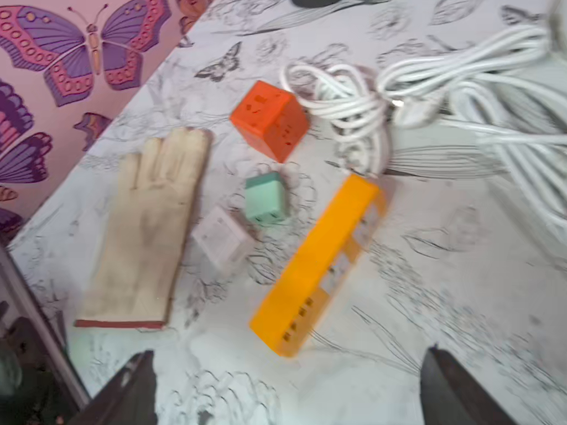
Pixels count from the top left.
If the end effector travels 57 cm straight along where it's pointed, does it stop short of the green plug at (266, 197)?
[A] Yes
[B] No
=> B
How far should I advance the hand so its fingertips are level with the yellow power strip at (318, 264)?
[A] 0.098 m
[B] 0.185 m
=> B
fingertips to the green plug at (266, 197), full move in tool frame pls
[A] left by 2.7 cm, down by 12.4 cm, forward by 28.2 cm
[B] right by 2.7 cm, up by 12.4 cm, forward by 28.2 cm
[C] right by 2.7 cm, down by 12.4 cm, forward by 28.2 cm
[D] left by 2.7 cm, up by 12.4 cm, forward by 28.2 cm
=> A
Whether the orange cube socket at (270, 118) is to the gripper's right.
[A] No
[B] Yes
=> A
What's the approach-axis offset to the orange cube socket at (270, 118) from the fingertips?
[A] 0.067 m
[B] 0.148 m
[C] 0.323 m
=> C
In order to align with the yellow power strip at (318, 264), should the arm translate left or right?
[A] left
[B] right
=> B
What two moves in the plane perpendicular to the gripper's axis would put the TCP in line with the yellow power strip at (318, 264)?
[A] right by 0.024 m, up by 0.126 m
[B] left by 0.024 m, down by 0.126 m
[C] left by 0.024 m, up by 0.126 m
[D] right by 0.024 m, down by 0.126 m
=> D
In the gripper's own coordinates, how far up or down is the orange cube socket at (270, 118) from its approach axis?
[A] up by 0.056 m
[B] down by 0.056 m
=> B
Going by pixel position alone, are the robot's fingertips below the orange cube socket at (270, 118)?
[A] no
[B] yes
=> B
